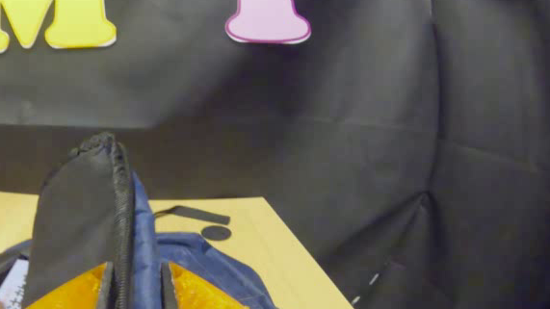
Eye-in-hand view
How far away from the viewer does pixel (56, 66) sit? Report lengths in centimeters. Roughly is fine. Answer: Around 48 centimeters.
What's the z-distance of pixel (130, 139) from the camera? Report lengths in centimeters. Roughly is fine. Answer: The depth is 56 centimeters.
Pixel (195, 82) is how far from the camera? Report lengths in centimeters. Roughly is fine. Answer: Roughly 56 centimeters from the viewpoint.
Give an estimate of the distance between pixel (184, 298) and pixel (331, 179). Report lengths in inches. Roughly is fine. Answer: Somewhere around 25 inches.
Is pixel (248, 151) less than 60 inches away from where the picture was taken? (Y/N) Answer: Y
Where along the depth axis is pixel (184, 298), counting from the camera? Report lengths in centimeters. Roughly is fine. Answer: Roughly 10 centimeters from the viewpoint.
